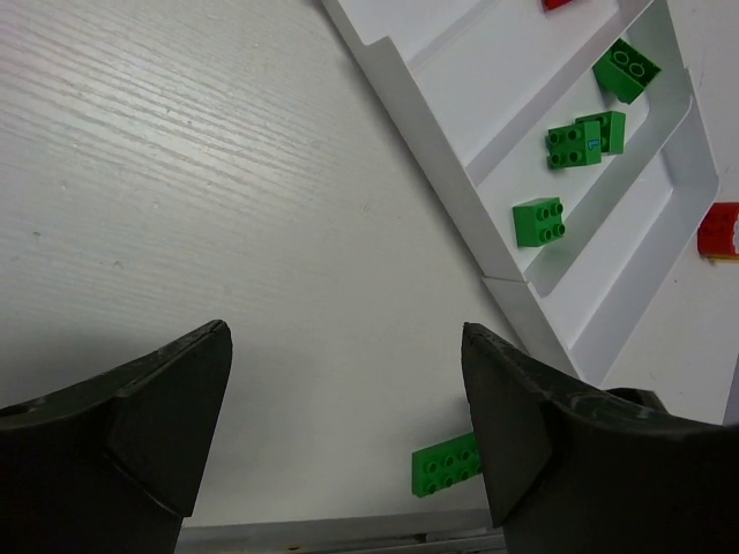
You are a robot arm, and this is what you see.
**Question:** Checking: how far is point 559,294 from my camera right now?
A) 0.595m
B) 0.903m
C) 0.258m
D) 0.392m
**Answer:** D

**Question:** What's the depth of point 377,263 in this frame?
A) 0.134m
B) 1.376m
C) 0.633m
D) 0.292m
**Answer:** D

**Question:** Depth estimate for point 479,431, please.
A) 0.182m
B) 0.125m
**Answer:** B

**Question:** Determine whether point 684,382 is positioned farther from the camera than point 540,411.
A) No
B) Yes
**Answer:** B

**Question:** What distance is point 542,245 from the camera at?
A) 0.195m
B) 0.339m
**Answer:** B

